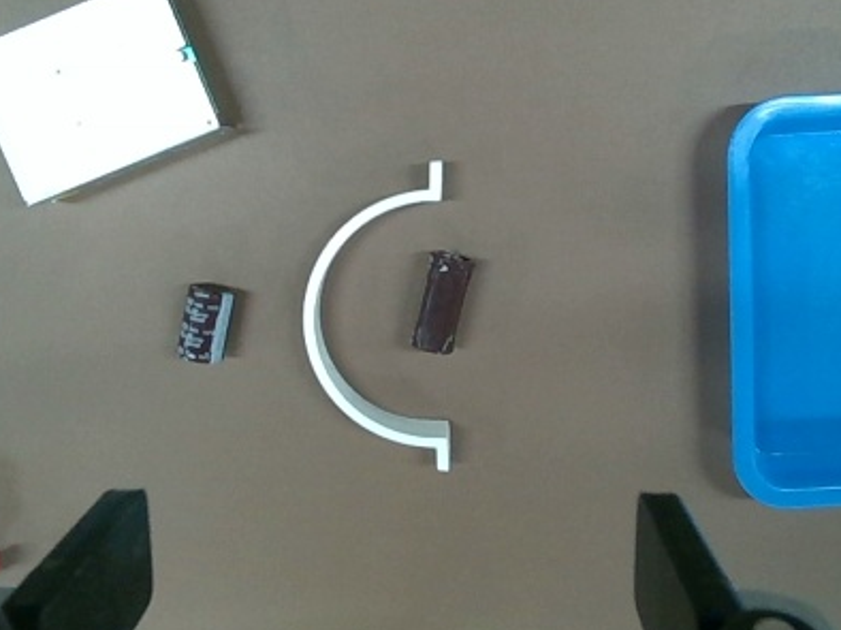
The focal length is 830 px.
- Is the gap between the fingertips and the white curved strip seen at (430, 434) smaller than 7 inches? True or false?
- false
